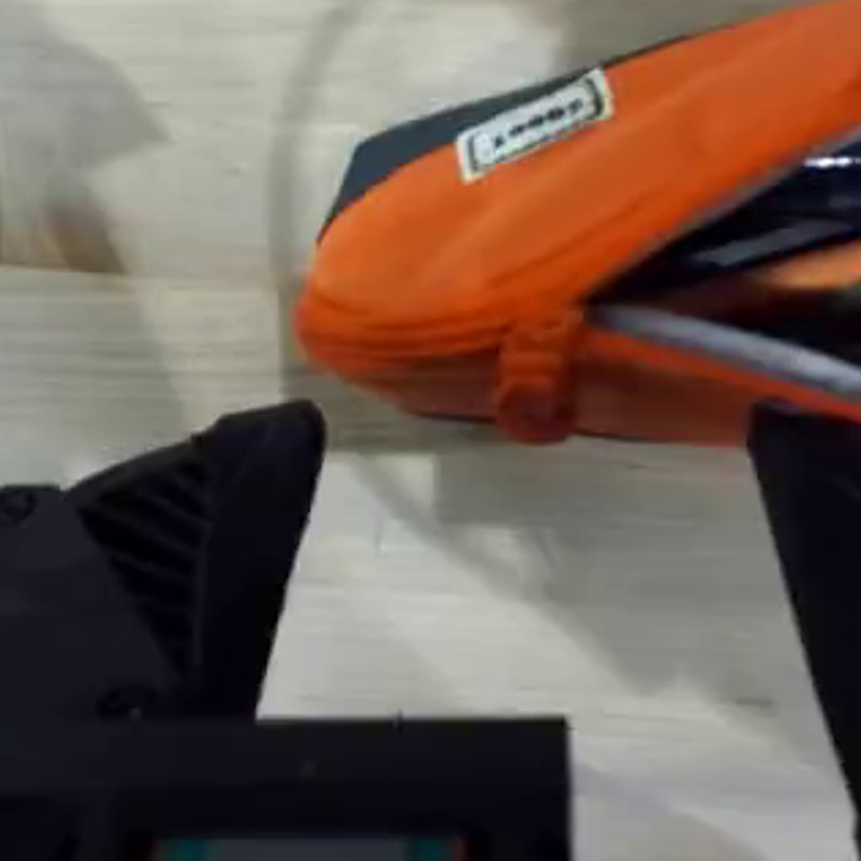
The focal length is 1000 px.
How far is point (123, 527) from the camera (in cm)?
16.9
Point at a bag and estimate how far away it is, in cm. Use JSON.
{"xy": [521, 202], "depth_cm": 19.8}
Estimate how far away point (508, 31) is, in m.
0.258
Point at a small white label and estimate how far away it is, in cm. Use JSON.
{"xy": [546, 121], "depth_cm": 22.2}
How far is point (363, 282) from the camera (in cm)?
20.8
